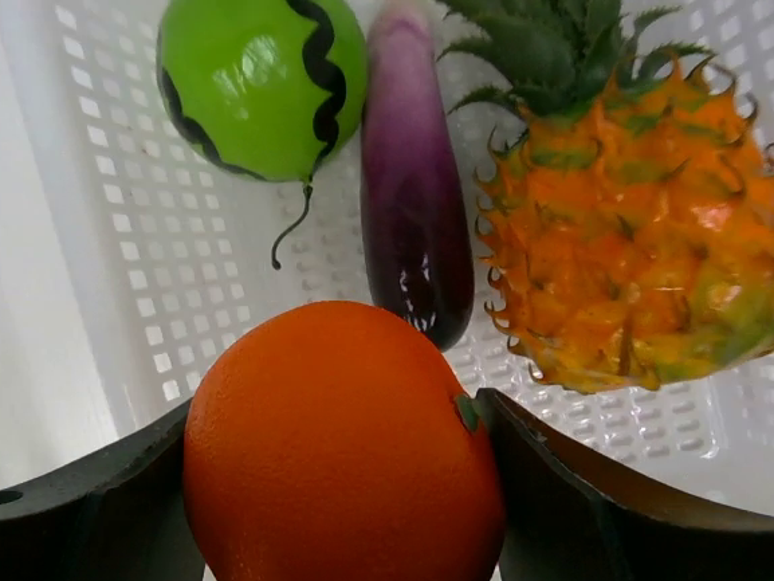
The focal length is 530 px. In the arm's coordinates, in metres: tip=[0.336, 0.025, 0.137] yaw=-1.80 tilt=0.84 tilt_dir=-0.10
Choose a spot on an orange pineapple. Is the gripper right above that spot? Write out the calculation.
Orange pineapple: pixel (628, 255)
Where the gripper would land: (353, 397)
Gap right in the picture ≈ 0.079 m
Gap up in the picture ≈ 0.041 m
Picture right, in the arm's axes = (cos(yaw), sin(yaw)) = (cos(-1.80), sin(-1.80)) = (-0.227, -0.974)
Picture up, in the arm's axes = (-sin(yaw), cos(yaw)) = (0.974, -0.227)
Move = gap right × picture right + gap up × picture up = 0.079 × (-0.227, -0.974) + 0.041 × (0.974, -0.227) = (0.022, -0.086) m
Target = tip + move = (0.336, 0.025) + (0.022, -0.086) = (0.358, -0.061) m
Distance to move = √(0.022² + (-0.086)²) = 0.089 m
Lined up (within 0.02 m)? 0.089 ≥ 0.02, so no
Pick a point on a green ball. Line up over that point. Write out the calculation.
Green ball: pixel (252, 81)
Where the gripper would land: (353, 397)
Gap right in the picture ≈ -0.041 m
Gap up in the picture ≈ 0.103 m
Picture right, in the arm's axes = (cos(yaw), sin(yaw)) = (cos(-1.80), sin(-1.80)) = (-0.227, -0.974)
Picture up, in the arm's axes = (-sin(yaw), cos(yaw)) = (0.974, -0.227)
Move = gap right × picture right + gap up × picture up = -0.041 × (-0.227, -0.974) + 0.103 × (0.974, -0.227) = (0.110, 0.017) m
Target = tip + move = (0.336, 0.025) + (0.110, 0.017) = (0.446, 0.042) m
Distance to move = √(0.110² + 0.017²) = 0.111 m
Lined up to begin with (within 0.02 m)? 0.111 ≥ 0.02, so no
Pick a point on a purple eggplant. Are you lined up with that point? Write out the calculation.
Purple eggplant: pixel (413, 201)
Where the gripper would land: (353, 397)
Gap right in the picture ≈ 0.014 m
Gap up in the picture ≈ 0.067 m
Picture right, in the arm's axes = (cos(yaw), sin(yaw)) = (cos(-1.80), sin(-1.80)) = (-0.227, -0.974)
Picture up, in the arm's axes = (-sin(yaw), cos(yaw)) = (0.974, -0.227)
Move = gap right × picture right + gap up × picture up = 0.014 × (-0.227, -0.974) + 0.067 × (0.974, -0.227) = (0.062, -0.029) m
Target = tip + move = (0.336, 0.025) + (0.062, -0.029) = (0.398, -0.004) m
Distance to move = √(0.062² + (-0.029)²) = 0.068 m
Lined up (within 0.02 m)? 0.068 ≥ 0.02, so no
